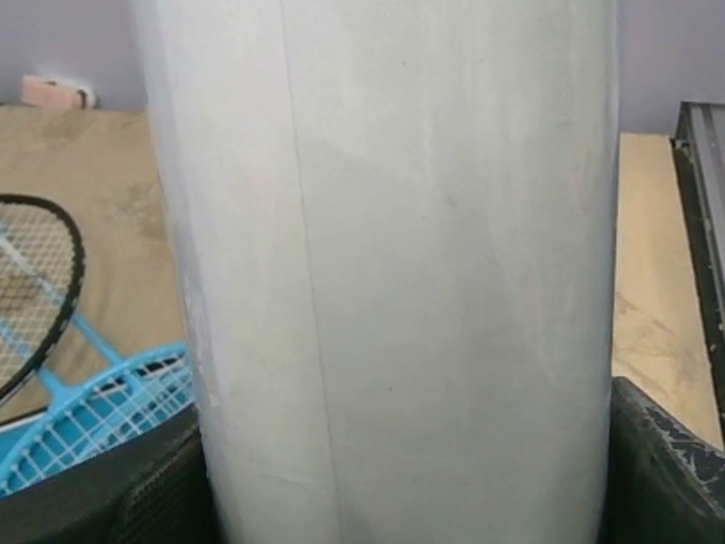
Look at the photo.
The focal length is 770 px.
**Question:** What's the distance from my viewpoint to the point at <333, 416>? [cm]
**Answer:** 8.3 cm.

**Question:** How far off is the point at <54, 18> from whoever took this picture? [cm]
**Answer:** 77.2 cm.

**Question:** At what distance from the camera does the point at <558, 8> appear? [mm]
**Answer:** 73 mm.

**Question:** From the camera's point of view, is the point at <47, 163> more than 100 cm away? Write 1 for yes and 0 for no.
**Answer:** 0

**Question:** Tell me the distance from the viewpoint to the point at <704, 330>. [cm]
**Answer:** 48.6 cm.

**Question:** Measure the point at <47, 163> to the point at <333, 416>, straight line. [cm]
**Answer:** 68.4 cm.

